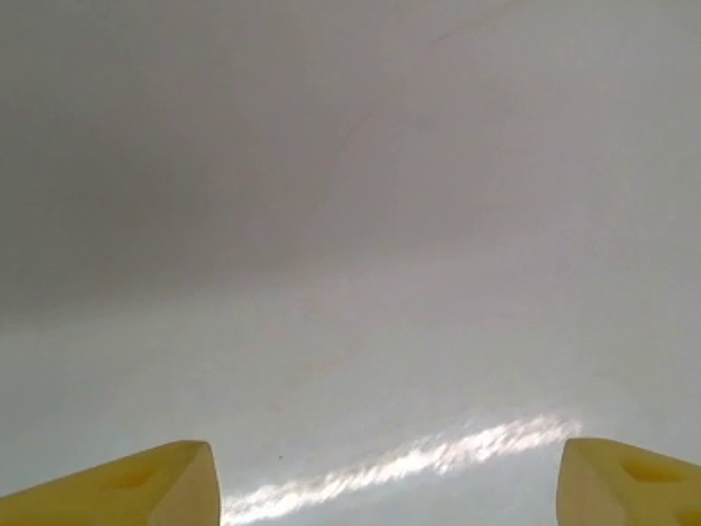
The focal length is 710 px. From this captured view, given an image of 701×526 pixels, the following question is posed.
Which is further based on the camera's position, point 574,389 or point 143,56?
point 574,389

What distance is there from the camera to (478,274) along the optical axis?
0.189m

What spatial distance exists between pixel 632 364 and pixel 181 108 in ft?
0.477

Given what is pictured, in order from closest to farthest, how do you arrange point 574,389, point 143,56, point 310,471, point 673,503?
point 673,503 → point 143,56 → point 310,471 → point 574,389

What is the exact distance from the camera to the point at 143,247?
16.4cm

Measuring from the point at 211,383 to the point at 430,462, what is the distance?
2.45 inches

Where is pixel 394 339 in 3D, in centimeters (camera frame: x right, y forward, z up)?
(1.1, 18.4, -1.9)

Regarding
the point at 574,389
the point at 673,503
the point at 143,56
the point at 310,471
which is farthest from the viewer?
the point at 574,389

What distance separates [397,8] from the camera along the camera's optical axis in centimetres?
17.5

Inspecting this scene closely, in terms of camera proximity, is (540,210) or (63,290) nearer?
(63,290)

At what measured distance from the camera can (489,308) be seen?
0.191m

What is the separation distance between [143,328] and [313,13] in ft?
0.281

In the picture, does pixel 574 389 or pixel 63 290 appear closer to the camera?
pixel 63 290

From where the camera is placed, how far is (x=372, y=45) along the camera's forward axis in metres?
0.175

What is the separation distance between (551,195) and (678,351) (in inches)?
2.56

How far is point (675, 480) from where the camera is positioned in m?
0.077

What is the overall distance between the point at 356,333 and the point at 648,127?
105 mm

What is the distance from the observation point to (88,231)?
160 millimetres

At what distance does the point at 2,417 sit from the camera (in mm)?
159

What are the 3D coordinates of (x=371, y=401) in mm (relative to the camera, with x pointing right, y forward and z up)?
(5, 184, -35)

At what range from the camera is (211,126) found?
0.166 m

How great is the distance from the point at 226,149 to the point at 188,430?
67mm

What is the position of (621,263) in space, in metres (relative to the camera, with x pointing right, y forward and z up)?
(0.079, 0.202, 0.000)
